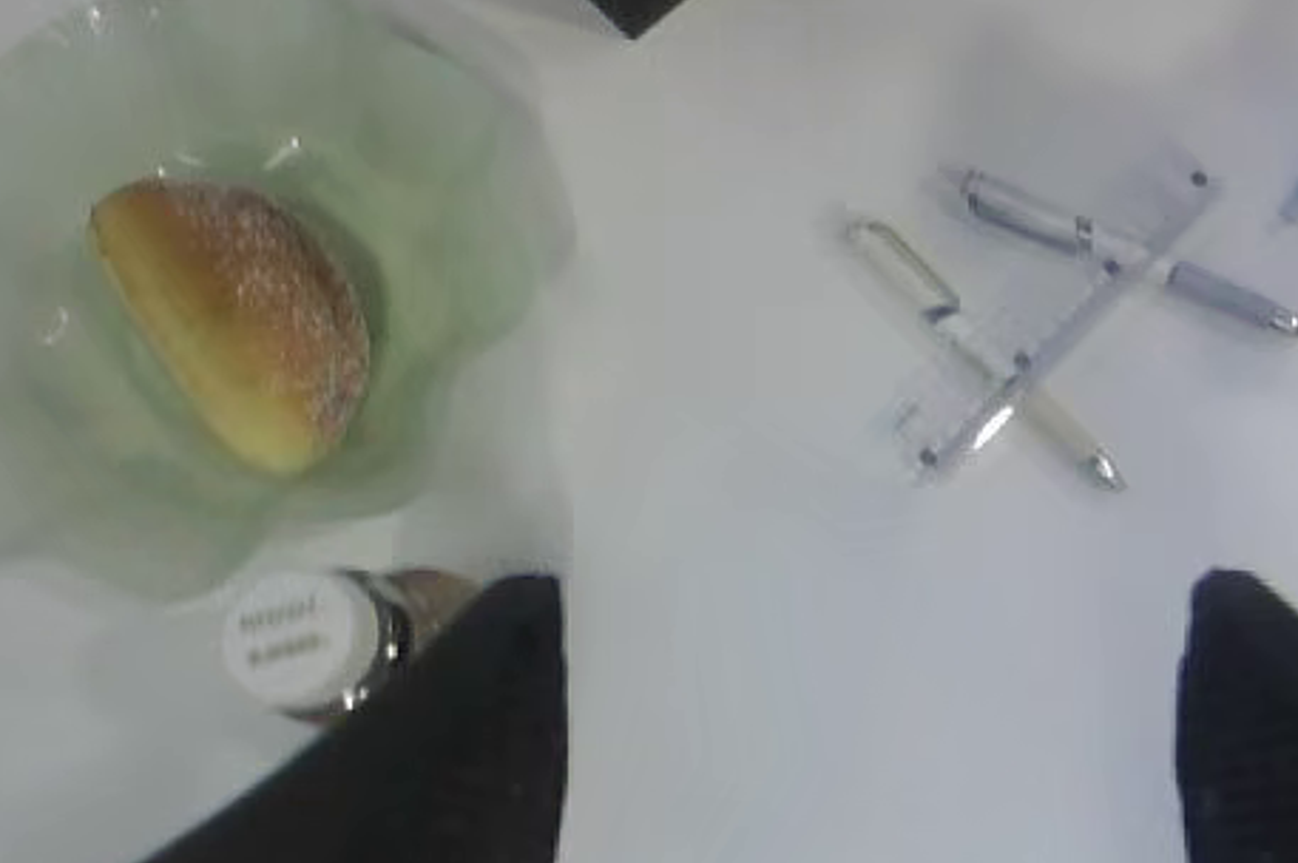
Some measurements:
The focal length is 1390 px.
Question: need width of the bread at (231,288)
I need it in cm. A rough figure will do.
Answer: 6 cm.

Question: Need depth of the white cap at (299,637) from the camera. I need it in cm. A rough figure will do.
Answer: 32 cm.

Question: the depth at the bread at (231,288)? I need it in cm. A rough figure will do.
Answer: 45 cm.

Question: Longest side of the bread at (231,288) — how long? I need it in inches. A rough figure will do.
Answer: 4 in.

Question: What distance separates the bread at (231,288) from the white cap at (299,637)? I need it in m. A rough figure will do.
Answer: 0.17 m.

